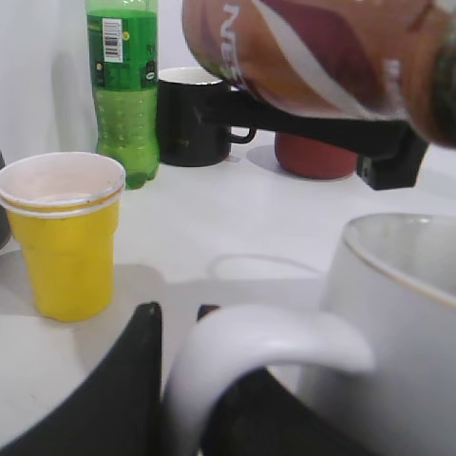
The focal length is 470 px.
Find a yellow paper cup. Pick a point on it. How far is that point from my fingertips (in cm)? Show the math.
Where the fingertips would meet: at (176, 334), depth ≈ 12.0 cm
Yellow paper cup: at (61, 234), depth ≈ 24.1 cm
Ahead = object depth - fingertip depth = 24.1 - 12.0 = 12.1 cm
Right of the fingertips ≈ -5.7 cm
Down from the fingertips ≈ -2.0 cm
Distance = √(ahead² + right² + down²) = √(12.1² + (-5.7)² + (-2.0)²) = 13.5 cm
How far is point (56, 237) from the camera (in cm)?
24.2
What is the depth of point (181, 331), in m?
0.268
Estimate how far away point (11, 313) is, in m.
0.282
